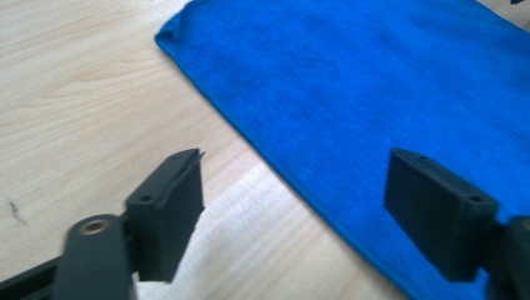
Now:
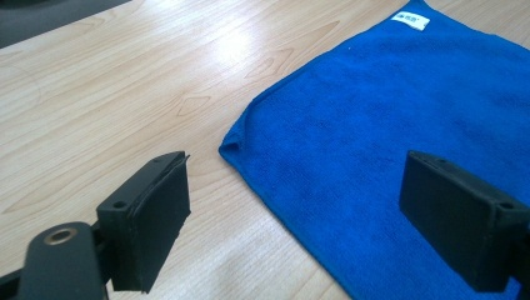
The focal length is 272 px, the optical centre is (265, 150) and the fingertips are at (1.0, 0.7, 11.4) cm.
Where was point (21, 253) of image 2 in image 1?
out of view
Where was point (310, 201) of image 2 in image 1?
[238, 86]
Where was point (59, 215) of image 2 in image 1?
out of view
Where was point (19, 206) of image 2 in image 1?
out of view
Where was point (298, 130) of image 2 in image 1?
[235, 31]
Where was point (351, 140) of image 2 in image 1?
[284, 43]
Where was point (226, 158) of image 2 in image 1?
[162, 46]
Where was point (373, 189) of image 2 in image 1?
[297, 81]
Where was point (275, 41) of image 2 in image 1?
out of view
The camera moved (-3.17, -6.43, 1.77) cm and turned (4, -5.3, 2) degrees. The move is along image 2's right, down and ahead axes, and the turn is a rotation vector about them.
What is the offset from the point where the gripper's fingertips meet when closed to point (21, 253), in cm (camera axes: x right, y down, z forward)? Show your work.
Same point in image 1: out of view, so can't triangulate
Depth by eye ~ 15.9 cm
Right of the camera ~ -14.4 cm
Down from the camera ~ 6.1 cm
Offset = (right, down, depth) - fingertips = (-14.4, 6.1, 15.9) - (1.0, 0.7, 11.4) = (-15.4, 5.4, 4.5) cm
Would the fingertips close on that exact spot? no
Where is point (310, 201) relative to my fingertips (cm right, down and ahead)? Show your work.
Same point in image 1: (238, 86)
Lens distortion: small
Corrected for the turn = (238, 86) rotated by (-4, 5.3, -2) degrees = (262, 107)
Shift in y = 107 - 201 = -94 px
Pixels from centre = 107 - 150 = -43 px
Depth = (focal length * move down - pixels from centre * move ahead) / shift = (272 * (-6.43) - (-43) * 1.77) / (-94) = (-1748.96 - (-76.11)) / (-94) = -1672.85 / (-94) = 17.8 cm
Right of the camera = (x - centre x) * depth / focal length = (310 - 265) * 17.8 / 272 = 2.9 cm
Down from the camera = (y - centre y) * depth / focal length = (201 - 150) * 17.8 / 272 = 3.3 cm
Offset = (right, down, depth) - fingertips = (2.9, 3.3, 17.8) - (1.0, 0.7, 11.4) = (1.9, 2.6, 6.4) cm
Would the fingertips close on that exact spot? no
